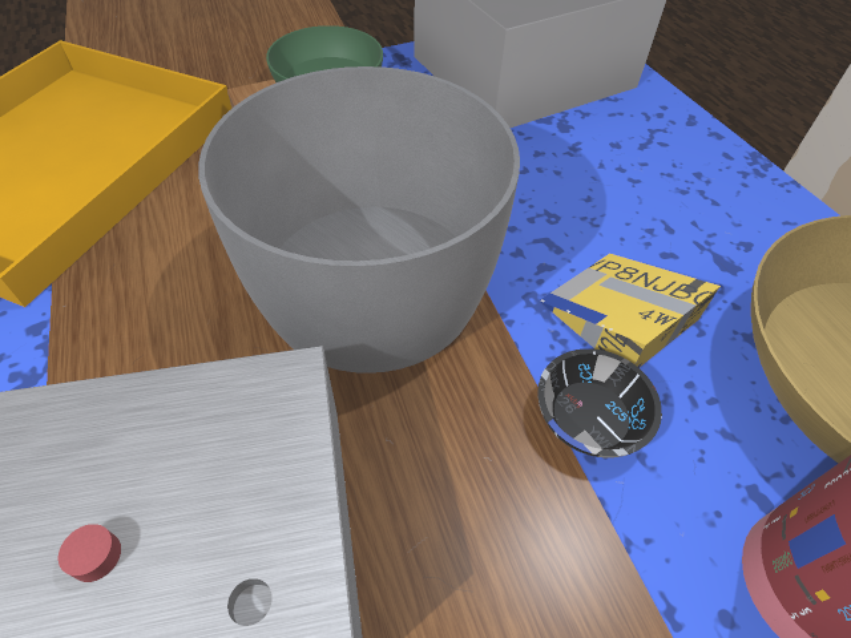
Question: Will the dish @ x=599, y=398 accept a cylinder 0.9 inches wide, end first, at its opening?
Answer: Yes

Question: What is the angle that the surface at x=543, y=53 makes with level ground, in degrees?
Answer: 90

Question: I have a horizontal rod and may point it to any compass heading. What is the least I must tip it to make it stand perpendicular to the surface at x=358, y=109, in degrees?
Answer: 2

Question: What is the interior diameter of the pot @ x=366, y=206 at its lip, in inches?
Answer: 4.8

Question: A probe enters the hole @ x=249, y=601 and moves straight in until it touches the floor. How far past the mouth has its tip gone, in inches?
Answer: 0.3

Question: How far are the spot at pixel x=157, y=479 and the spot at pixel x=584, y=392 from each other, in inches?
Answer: 6.8

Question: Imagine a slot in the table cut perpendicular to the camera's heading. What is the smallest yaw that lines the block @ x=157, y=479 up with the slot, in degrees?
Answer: 11

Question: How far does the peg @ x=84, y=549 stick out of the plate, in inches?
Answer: 0.3

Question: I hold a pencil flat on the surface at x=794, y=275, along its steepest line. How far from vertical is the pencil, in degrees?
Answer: 35

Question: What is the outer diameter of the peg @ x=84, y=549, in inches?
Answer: 0.5

